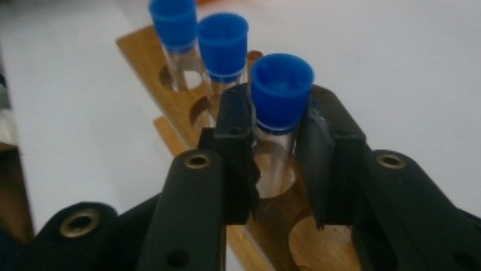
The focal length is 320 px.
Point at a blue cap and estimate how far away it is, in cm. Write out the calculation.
Location: (281, 74)
Endpoints: (282, 54), (282, 131)
Size in pixels = 131 - 54 = 77 px
Real size ~ 2.0 cm
Depth = focal length * real size / size in pixels = 320 * 2.0 / 77 = 8.3 cm
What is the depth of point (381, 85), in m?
0.246
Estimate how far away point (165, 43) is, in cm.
11.8
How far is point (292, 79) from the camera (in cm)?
8.0
